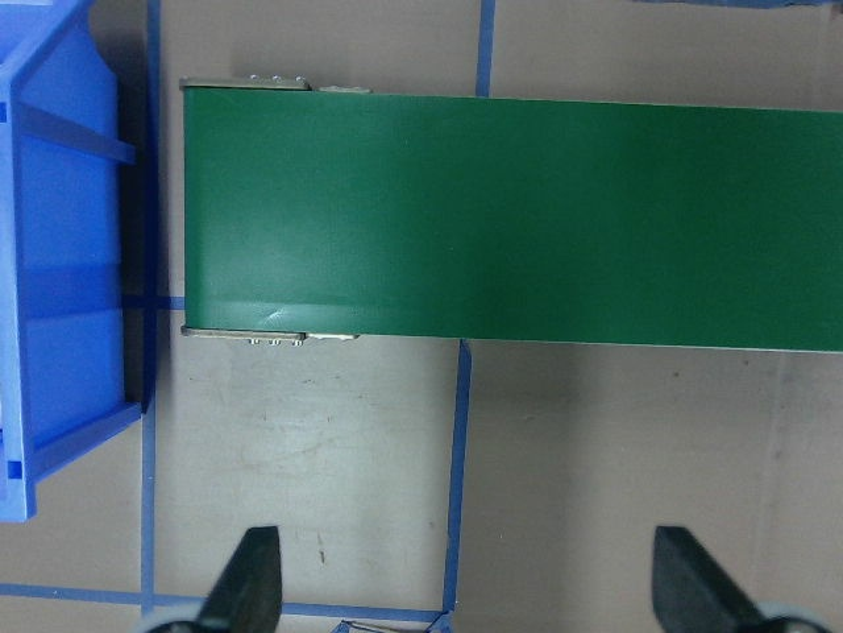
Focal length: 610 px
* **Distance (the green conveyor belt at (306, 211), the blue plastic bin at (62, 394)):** 19.1 cm
